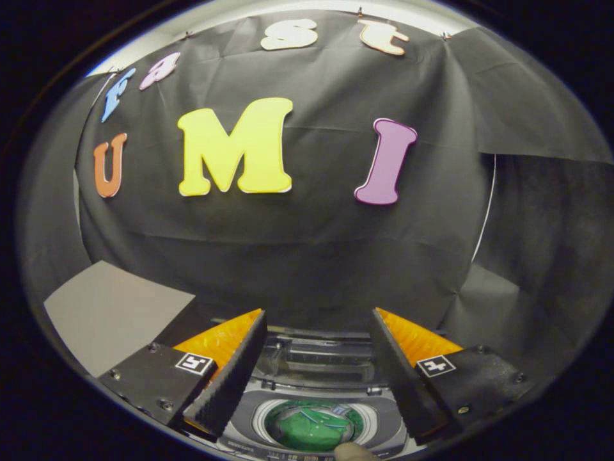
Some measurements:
Prompt: please estimate depth for the point at <484, 217>
Reply in plain English.
Response: From where the picture was taken, the point at <484, 217> is about 444 millimetres away.

Prompt: How far from the camera would you say the point at <449, 277> is? Reply in plain English.
Response: In camera coordinates, the point at <449, 277> has a depth of 520 millimetres.

Prompt: Can you tell how far the point at <428, 246> is from the camera? Reply in plain English.
Response: Relative to the camera, the point at <428, 246> sits at a depth of 564 millimetres.

Prompt: 1700 millimetres — is the point at <355, 330> closer than that to the camera?
Response: Yep

Prompt: Estimate depth: the point at <273, 313>. Reply in plain English.
Response: From the lens, the point at <273, 313> is about 743 millimetres away.

Prompt: Checking: how far is the point at <170, 180> from my camera right now? Reply in plain English.
Response: The camera is separated from the point at <170, 180> by 530 millimetres.

Prompt: What is the depth value of the point at <339, 166>? Reply in plain English.
Response: By my estimate, the point at <339, 166> is 519 millimetres from the camera.

